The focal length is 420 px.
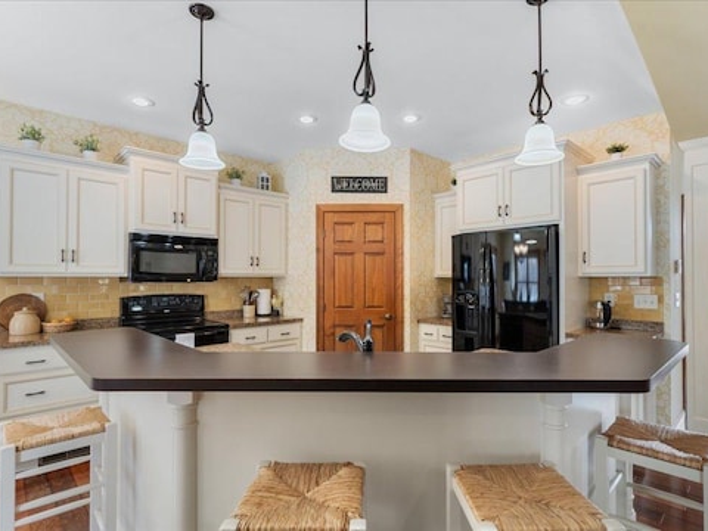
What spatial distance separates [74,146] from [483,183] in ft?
11.3

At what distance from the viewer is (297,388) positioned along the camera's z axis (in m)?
1.29

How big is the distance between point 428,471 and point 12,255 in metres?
3.21

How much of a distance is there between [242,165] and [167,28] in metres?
2.29

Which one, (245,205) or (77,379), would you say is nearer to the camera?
(77,379)

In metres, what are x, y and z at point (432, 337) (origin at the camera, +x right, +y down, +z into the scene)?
(0.79, 0.71, 4.10)

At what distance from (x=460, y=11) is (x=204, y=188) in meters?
2.72

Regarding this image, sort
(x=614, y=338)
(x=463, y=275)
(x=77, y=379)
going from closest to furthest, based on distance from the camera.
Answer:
(x=614, y=338)
(x=77, y=379)
(x=463, y=275)

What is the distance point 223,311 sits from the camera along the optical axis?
173 inches

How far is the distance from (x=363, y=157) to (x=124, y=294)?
2.58 m

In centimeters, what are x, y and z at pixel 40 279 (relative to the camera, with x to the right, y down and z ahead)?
(-247, 11, 340)

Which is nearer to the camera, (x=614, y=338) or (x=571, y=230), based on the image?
(x=614, y=338)

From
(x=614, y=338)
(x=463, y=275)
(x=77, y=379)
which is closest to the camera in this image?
(x=614, y=338)

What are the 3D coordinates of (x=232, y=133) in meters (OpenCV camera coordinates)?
(-1.11, -1.22, 3.89)

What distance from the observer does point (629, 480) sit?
1889mm

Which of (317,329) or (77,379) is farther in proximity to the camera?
(317,329)

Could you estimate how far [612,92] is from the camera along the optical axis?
2847 mm

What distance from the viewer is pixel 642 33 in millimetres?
2033

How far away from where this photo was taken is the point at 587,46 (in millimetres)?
2321

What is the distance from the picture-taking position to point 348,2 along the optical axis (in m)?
2.04

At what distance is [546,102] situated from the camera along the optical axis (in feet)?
9.98

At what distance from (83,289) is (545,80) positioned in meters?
3.91

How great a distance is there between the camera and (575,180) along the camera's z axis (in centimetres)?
326
